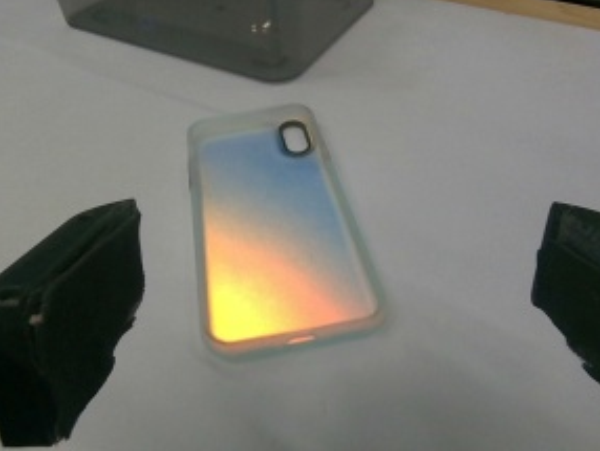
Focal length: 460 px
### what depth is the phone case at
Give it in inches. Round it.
The z-distance from the camera to the phone case is 9 inches.

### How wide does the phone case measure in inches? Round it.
The phone case measures 3 inches across.

